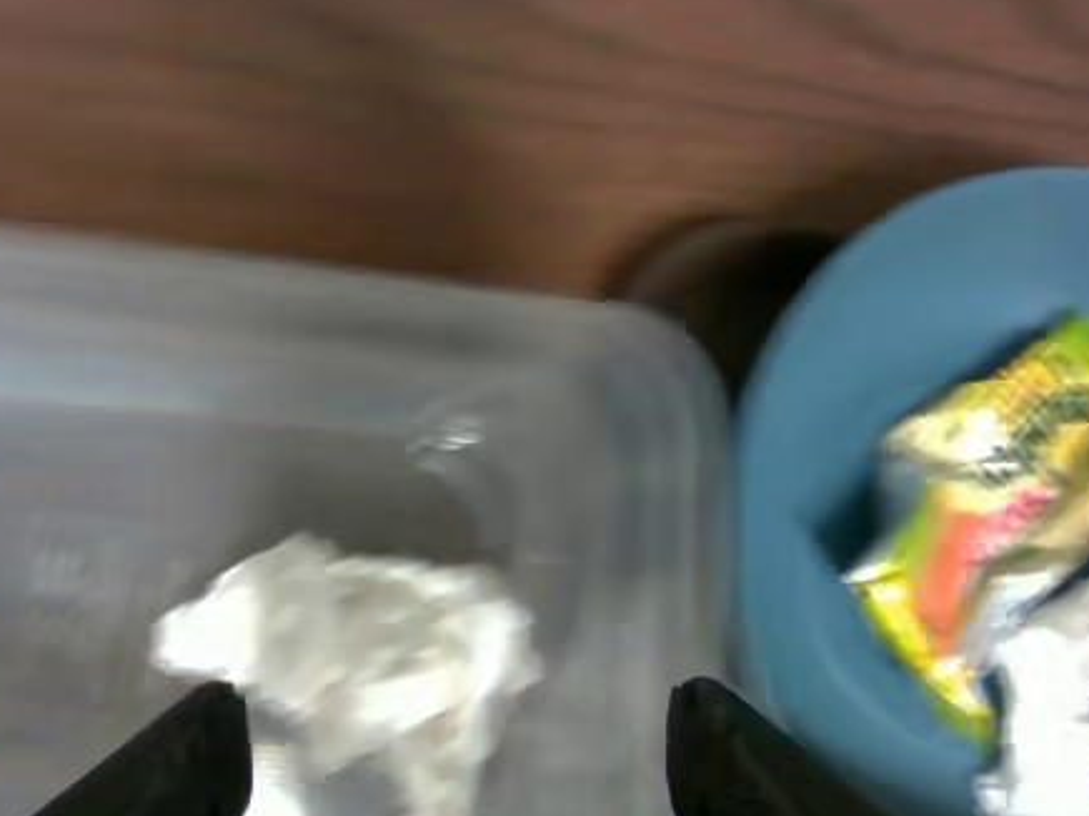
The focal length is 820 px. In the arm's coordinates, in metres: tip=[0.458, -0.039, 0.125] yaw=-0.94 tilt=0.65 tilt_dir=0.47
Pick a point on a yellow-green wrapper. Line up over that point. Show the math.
Yellow-green wrapper: pixel (1010, 494)
Going straight down, the gripper lands at: (400, 661)
Gap right in the image ≈ 0.173 m
Gap up in the image ≈ 0.043 m
Image right, in the arm's axes = (cos(yaw), sin(yaw)) = (cos(-0.94), sin(-0.94)) = (0.590, -0.808)
Image up, in the arm's axes = (-sin(yaw), cos(yaw)) = (0.808, 0.590)
Move = gap right × image right + gap up × image up = 0.173 × (0.590, -0.808) + 0.043 × (0.808, 0.590) = (0.137, -0.114) m
Goal = tip + move = (0.458, -0.039) + (0.137, -0.114) = (0.595, -0.153) m
Distance to move = √(0.137² + (-0.114)²) = 0.178 m
Already lined up (within 0.02 m)? 0.178 ≥ 0.02, so no
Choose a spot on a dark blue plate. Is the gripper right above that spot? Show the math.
Dark blue plate: pixel (809, 506)
Going straight down, the gripper lands at: (400, 661)
Gap right in the image ≈ 0.121 m
Gap up in the image ≈ 0.040 m
Image right, in the arm's axes = (cos(yaw), sin(yaw)) = (cos(-0.94), sin(-0.94)) = (0.590, -0.808)
Image up, in the arm's axes = (-sin(yaw), cos(yaw)) = (0.808, 0.590)
Move = gap right × image right + gap up × image up = 0.121 × (0.590, -0.808) + 0.040 × (0.808, 0.590) = (0.104, -0.074) m
Goal = tip + move = (0.458, -0.039) + (0.104, -0.074) = (0.562, -0.113) m
Distance to move = √(0.104² + (-0.074)²) = 0.128 m
Lined up (within 0.02 m)? 0.128 ≥ 0.02, so no
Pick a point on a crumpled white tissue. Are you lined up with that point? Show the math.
Crumpled white tissue: pixel (359, 657)
Going straight down, the gripper lands at: (400, 661)
Gap right in the image ≈ -0.009 m
Gap up in the image ≈ 0.001 m
Image right, in the arm's axes = (cos(yaw), sin(yaw)) = (cos(-0.94), sin(-0.94)) = (0.590, -0.808)
Image up, in the arm's axes = (-sin(yaw), cos(yaw)) = (0.808, 0.590)
Move = gap right × image right + gap up × image up = -0.009 × (0.590, -0.808) + 0.001 × (0.808, 0.590) = (-0.005, 0.008) m
Goal = tip + move = (0.458, -0.039) + (-0.005, 0.008) = (0.453, -0.031) m
Distance to move = √((-0.005)² + 0.008²) = 0.009 m
Lined up (within 0.02 m)? 0.009 < 0.02, so yes
